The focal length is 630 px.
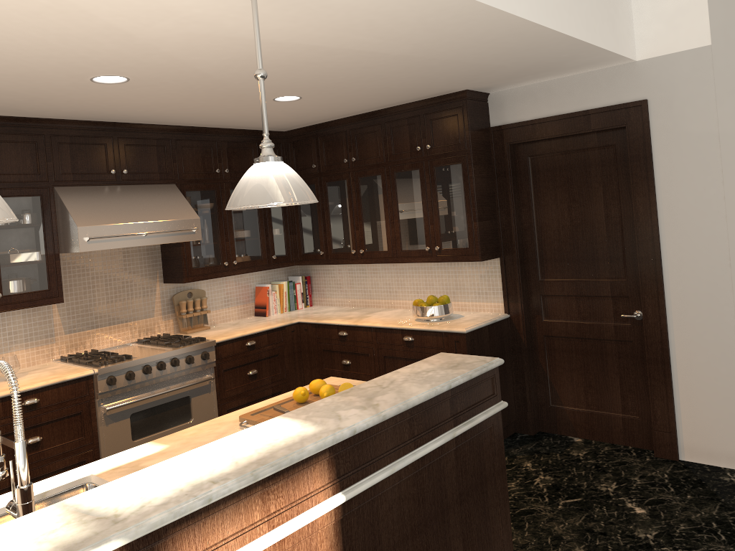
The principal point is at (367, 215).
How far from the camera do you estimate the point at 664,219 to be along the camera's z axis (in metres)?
4.06

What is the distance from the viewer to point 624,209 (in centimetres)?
429

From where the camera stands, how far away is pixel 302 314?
569 cm

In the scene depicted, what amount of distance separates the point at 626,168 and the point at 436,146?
53.2 inches

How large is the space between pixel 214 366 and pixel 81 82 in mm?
2374

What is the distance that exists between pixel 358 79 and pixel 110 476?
2582mm

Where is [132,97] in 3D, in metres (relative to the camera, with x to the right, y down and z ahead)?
(-1.44, -0.72, 3.88)

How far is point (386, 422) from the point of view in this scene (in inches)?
83.8

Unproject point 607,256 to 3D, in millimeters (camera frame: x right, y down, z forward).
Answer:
(1667, 284, 4401)

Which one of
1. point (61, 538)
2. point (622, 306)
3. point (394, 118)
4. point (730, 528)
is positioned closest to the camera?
point (61, 538)

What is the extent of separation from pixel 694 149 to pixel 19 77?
3848 millimetres

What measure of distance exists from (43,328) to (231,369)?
1.37 metres

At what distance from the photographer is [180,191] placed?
503 cm

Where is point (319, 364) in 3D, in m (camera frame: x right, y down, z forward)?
(-0.41, 1.26, 5.35)

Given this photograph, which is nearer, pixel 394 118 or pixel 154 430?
pixel 154 430

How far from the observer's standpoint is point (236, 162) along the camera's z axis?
18.0 feet

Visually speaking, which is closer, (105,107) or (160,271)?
(105,107)

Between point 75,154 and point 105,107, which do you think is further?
point 75,154

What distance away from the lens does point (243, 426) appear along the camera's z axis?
8.60 feet

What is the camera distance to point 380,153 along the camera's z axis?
16.9ft

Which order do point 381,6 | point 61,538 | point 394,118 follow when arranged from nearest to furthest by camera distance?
1. point 61,538
2. point 381,6
3. point 394,118

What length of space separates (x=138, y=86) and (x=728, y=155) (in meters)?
3.49

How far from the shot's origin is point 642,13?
13.4 feet
